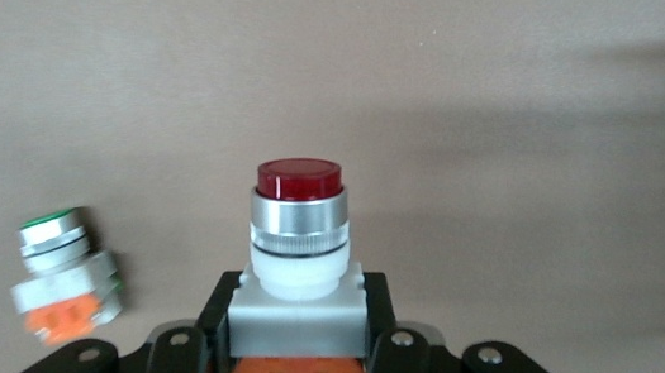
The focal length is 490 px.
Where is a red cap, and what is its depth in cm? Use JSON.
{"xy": [297, 180], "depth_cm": 12.9}
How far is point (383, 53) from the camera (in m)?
0.268
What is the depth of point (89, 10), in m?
0.261
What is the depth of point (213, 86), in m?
0.267
